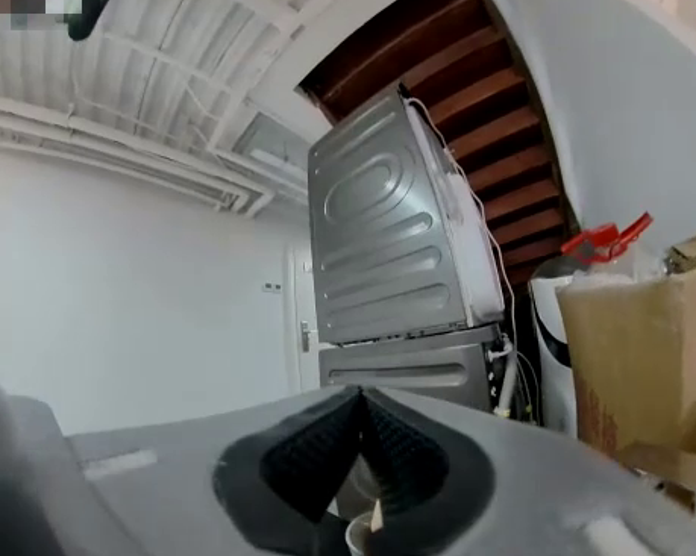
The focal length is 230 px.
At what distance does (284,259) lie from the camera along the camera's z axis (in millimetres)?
2510

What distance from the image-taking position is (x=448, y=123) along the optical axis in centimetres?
124.2

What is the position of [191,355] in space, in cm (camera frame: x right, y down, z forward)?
(-123.2, 61.3, 158.4)

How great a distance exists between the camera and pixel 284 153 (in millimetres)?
1835

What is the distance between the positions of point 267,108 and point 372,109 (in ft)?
3.331

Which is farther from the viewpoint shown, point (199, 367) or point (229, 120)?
point (199, 367)

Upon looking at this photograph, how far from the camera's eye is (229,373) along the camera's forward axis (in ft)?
5.784

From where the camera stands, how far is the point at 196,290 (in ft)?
5.732

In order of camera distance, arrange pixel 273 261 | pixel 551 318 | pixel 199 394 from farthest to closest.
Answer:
pixel 273 261, pixel 199 394, pixel 551 318

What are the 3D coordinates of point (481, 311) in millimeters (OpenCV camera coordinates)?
(310, 80, 485)

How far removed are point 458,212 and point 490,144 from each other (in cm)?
114.0

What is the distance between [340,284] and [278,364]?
1.762 meters

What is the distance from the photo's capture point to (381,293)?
0.607 m

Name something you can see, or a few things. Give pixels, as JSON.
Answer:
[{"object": "cup", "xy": [355, 541]}]

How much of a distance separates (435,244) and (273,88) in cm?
145.9

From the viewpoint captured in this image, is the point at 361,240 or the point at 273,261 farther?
the point at 273,261

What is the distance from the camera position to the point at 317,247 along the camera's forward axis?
79.2 cm

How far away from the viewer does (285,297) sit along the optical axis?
2.390 m
